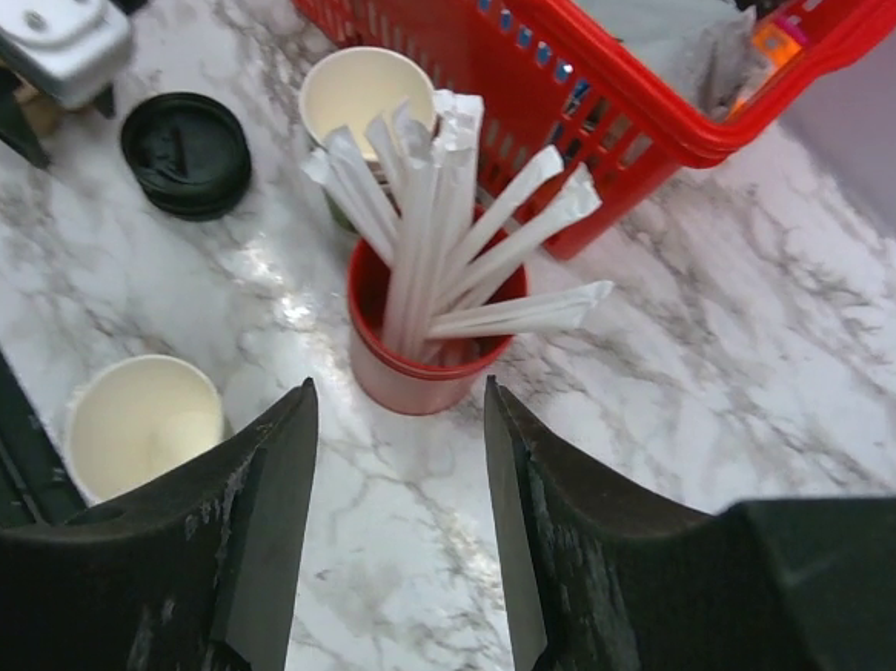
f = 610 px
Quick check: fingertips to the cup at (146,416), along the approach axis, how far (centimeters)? approximately 13.7 cm
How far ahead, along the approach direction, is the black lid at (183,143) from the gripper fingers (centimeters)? approximately 33.2 cm
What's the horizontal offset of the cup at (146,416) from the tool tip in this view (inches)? 7.3 in to the left
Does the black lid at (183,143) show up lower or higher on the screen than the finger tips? higher
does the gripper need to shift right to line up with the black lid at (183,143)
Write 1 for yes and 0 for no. 0
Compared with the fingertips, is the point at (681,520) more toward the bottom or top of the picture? bottom
